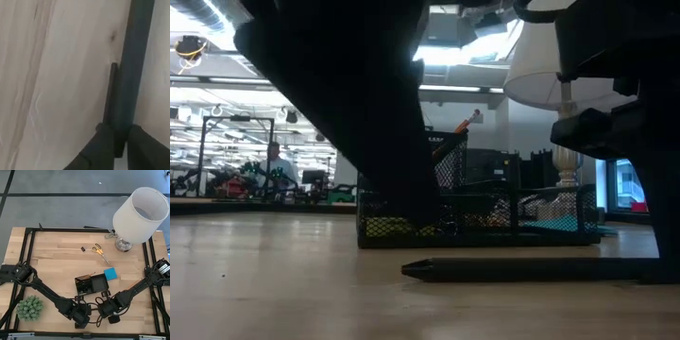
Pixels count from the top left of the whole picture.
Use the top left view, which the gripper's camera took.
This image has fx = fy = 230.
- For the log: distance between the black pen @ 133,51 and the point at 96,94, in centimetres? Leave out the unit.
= 2.5
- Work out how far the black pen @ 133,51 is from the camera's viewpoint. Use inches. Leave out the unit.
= 4.0
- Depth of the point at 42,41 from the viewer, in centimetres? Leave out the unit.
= 10.8
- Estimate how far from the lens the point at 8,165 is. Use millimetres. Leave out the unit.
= 112
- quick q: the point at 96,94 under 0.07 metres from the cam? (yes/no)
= No.
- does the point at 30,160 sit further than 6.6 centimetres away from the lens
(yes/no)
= Yes.
